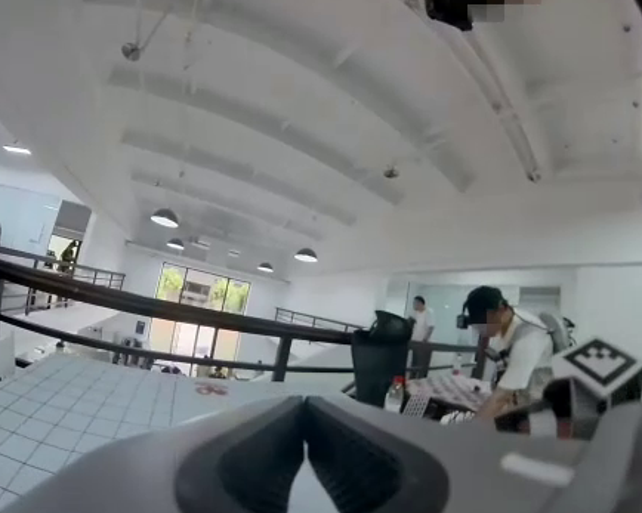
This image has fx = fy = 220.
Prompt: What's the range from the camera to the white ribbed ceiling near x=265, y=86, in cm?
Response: approx. 248cm

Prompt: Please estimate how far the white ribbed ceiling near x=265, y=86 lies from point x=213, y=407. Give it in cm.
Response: approx. 329cm

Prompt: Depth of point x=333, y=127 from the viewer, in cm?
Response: approx. 305cm

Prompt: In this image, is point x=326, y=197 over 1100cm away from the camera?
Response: nope

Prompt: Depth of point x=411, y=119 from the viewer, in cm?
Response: approx. 261cm

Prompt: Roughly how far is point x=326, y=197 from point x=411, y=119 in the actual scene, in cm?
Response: approx. 251cm

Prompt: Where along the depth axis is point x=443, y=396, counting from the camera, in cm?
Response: approx. 110cm

